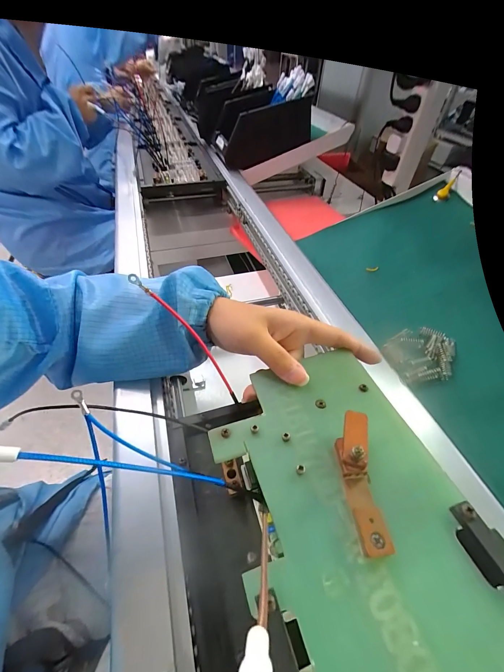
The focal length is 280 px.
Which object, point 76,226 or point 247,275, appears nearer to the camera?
point 247,275

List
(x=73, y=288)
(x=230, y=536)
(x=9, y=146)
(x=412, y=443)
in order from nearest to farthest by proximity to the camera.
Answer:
(x=412, y=443)
(x=230, y=536)
(x=73, y=288)
(x=9, y=146)

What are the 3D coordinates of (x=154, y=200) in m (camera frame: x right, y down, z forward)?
(-0.264, -0.367, 0.770)

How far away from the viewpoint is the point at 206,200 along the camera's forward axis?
82.8 centimetres

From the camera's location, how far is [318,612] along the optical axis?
0.13m

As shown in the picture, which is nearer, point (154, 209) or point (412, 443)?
point (412, 443)

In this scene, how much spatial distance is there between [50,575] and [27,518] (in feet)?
0.24

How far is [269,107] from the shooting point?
695 millimetres

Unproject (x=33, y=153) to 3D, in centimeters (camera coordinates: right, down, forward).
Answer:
(-51.0, -42.6, 66.1)

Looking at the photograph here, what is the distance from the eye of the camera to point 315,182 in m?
0.90

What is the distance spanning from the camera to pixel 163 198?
77.0 centimetres

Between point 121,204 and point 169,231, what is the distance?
204mm

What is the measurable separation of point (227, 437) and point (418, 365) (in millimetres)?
233

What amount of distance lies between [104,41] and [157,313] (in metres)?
1.05

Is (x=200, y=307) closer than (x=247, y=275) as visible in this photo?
Yes

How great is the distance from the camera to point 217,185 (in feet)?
2.29

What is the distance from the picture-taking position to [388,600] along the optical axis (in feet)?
0.44

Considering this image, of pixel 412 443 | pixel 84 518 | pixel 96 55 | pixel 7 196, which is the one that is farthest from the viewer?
pixel 96 55

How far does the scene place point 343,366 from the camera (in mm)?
234

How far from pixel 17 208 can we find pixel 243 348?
2.932 ft

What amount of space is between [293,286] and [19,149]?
2.203ft

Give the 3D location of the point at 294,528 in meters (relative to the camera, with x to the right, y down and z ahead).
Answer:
(0.024, 0.108, 0.159)

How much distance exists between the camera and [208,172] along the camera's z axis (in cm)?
71.7
